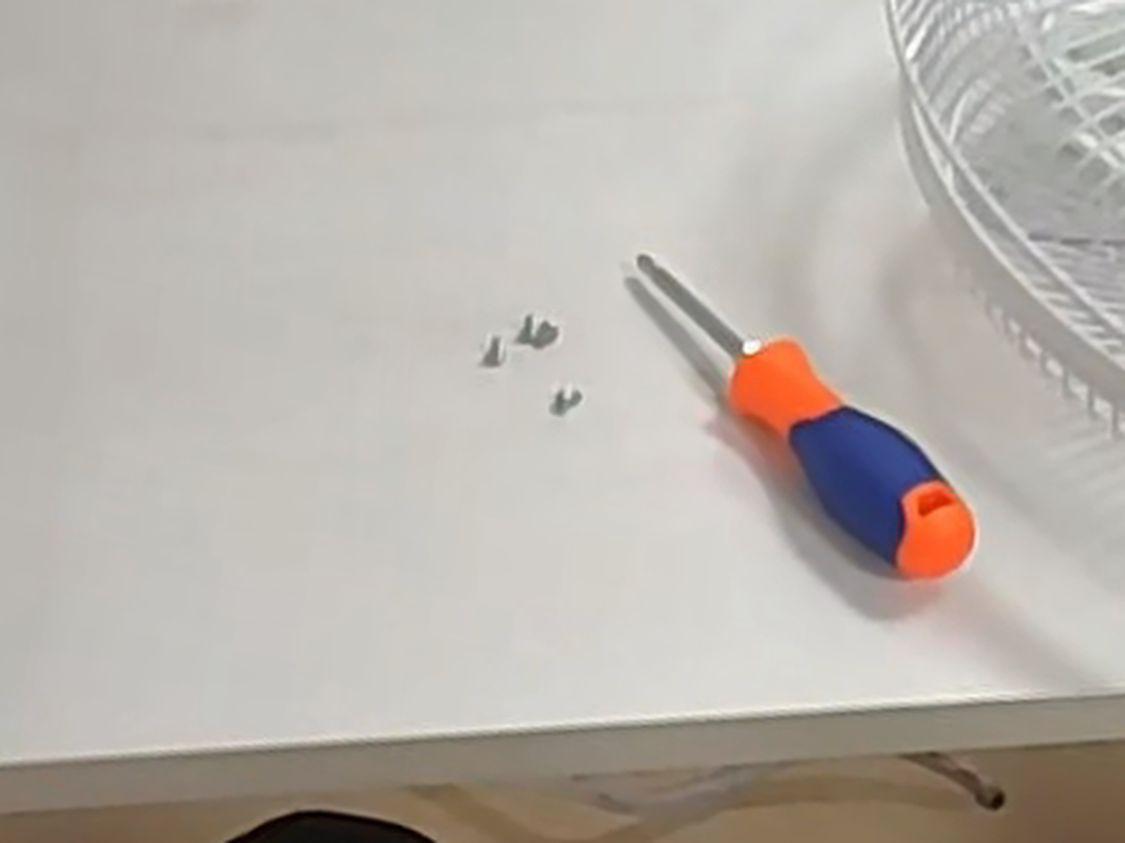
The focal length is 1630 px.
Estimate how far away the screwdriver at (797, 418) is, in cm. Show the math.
Edges: (645, 255), (960, 571)
Physical span across the view ≈ 15.1 cm
Span in pixels = √((960 − 645)² + (571 − 255)²) = 446 px
Distance from the camera = focal length × physical span / span in pixels = 1630 × 15.1 / 446 = 55.2 cm
